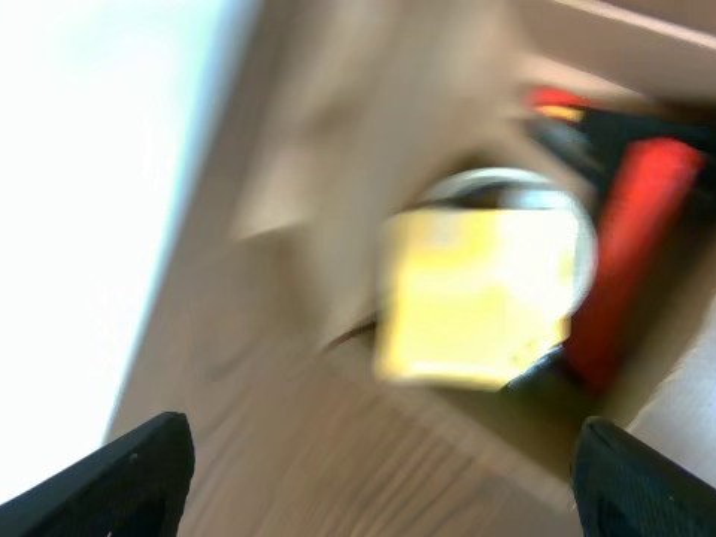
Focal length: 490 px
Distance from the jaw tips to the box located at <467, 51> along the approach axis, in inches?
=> About 10.5 in.
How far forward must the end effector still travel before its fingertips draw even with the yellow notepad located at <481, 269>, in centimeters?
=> About 12.1 cm.
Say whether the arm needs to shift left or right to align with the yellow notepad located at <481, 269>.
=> Right.
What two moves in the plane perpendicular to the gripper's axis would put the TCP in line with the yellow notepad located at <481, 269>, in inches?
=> 1.8 in right, 0.8 in down.
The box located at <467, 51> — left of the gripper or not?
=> No.
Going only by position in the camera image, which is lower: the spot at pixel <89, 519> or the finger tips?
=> The spot at pixel <89, 519>.
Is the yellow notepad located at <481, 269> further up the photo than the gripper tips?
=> Yes.
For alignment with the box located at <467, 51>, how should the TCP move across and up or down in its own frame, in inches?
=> 2.2 in right, 2.4 in up.
